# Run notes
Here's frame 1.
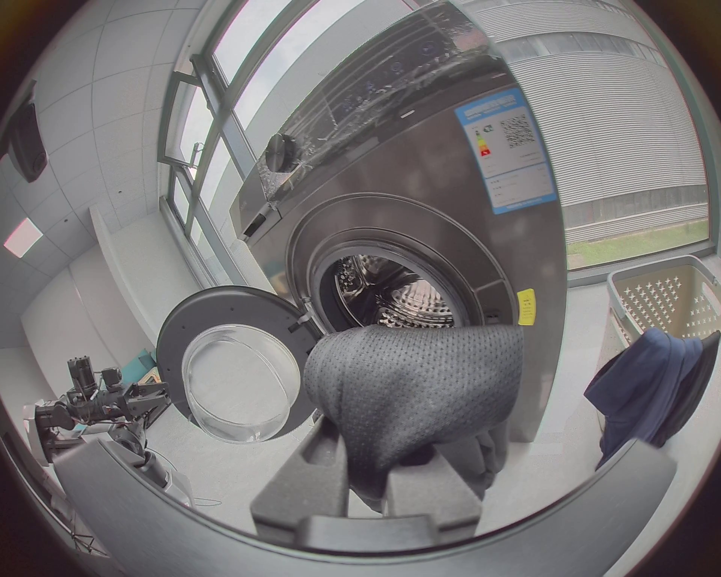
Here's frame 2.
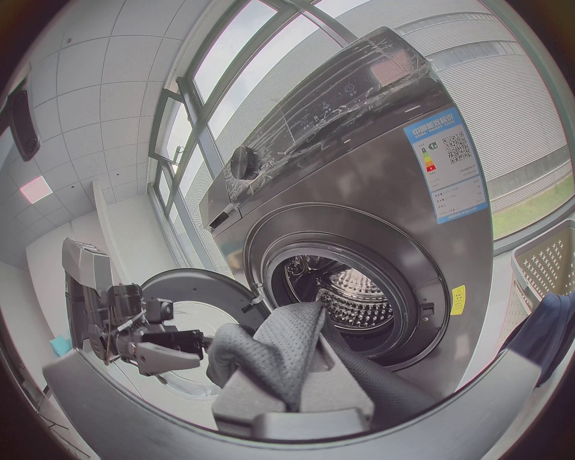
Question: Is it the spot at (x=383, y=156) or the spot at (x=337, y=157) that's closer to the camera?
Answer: spot at (x=383, y=156)

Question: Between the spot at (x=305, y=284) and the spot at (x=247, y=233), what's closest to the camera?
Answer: spot at (x=247, y=233)

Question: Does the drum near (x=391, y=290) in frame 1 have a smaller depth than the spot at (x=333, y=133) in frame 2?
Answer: no

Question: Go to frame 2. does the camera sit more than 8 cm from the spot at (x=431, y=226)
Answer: yes

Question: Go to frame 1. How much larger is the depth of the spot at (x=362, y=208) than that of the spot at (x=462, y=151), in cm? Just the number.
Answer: 10.0

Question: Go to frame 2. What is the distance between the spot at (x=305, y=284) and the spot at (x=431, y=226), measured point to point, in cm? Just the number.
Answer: 52.0

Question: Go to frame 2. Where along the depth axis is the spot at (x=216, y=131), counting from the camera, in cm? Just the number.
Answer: 141.8

